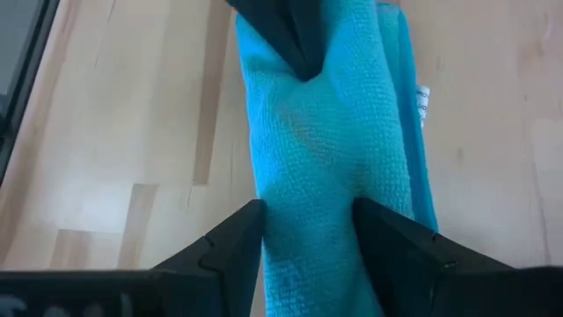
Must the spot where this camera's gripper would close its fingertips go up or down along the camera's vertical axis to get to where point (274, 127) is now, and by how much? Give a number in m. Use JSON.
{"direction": "up", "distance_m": 0.030}

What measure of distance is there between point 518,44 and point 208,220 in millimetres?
124

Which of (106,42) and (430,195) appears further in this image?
(106,42)

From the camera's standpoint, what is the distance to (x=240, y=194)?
10.9cm

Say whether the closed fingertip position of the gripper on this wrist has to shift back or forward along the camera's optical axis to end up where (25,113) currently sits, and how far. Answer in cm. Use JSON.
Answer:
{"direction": "forward", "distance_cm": 3.3}

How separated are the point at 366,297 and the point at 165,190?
0.273 ft

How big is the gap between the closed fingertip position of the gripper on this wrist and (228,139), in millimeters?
42

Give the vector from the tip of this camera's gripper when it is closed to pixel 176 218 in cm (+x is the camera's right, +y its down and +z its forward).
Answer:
(-5.2, 0.4, 0.2)

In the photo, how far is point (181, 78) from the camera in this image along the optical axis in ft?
0.41

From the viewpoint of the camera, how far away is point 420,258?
65 mm

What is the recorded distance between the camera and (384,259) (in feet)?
0.27

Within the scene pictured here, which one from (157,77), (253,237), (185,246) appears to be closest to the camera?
(253,237)

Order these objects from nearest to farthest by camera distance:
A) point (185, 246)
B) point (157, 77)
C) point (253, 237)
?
point (253, 237) < point (185, 246) < point (157, 77)

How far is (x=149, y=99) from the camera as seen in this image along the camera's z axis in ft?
0.42

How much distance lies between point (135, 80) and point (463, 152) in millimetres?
136

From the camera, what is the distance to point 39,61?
0.15m

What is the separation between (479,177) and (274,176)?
2.56 inches

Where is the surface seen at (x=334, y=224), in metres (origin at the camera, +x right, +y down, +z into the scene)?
(0.017, 0.021, 0.092)

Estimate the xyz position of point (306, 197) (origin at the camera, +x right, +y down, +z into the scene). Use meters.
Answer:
(0.008, 0.012, 0.093)

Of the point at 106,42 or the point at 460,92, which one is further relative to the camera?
the point at 106,42

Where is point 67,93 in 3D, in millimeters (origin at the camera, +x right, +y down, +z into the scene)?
(-105, -32, 139)

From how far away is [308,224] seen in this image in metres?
0.09

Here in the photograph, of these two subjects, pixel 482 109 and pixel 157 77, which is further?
pixel 157 77

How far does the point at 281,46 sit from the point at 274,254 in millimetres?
74

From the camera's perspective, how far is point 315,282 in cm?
8.8

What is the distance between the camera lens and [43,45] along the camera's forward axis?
0.497 feet

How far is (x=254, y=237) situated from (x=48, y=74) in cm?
14.2
